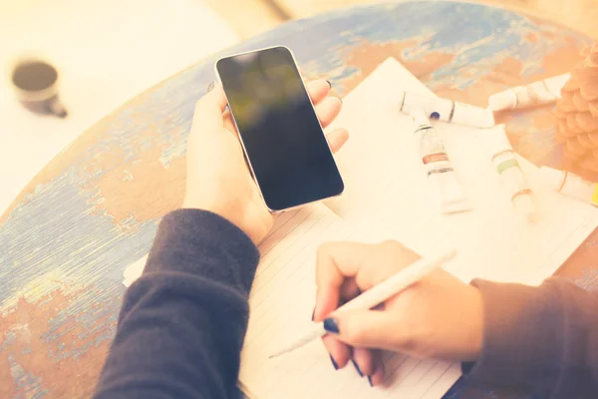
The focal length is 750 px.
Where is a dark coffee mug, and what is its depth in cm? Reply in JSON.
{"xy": [37, 87], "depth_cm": 99.4}
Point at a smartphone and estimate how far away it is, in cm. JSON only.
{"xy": [279, 129], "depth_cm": 63.1}
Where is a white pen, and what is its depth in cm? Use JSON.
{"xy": [376, 295], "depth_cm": 52.9}
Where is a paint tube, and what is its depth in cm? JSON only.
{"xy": [439, 166], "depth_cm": 64.1}
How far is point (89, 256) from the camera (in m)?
0.621
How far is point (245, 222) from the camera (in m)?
0.607
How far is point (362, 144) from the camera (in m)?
0.664
